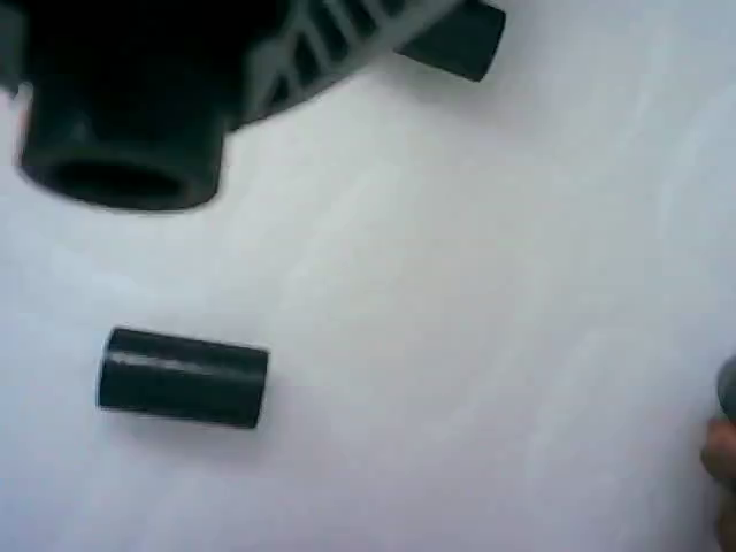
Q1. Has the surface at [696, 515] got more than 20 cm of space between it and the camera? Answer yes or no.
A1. Yes

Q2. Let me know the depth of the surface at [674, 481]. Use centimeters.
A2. 28.1 cm

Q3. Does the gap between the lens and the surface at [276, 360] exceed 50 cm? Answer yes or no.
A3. No

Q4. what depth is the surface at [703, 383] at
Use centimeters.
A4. 28.1 cm

